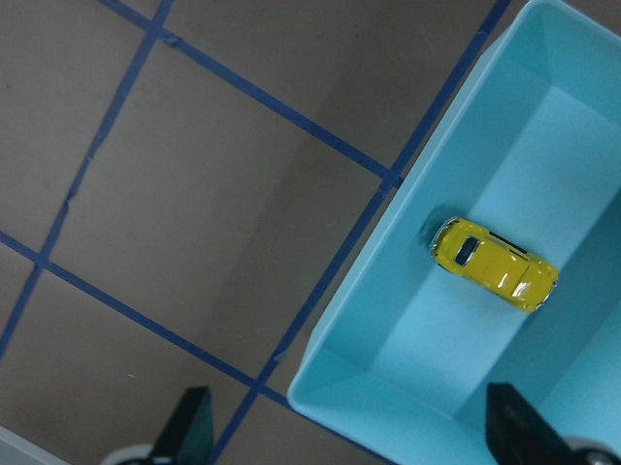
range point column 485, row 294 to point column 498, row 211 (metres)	0.08
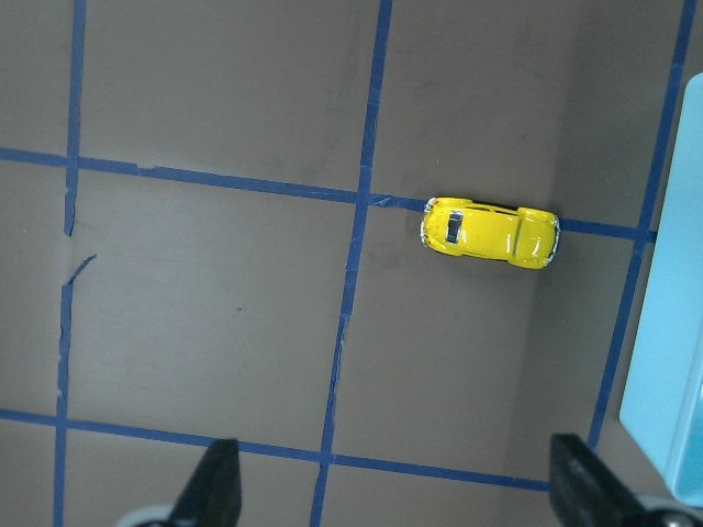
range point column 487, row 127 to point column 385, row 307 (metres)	0.17
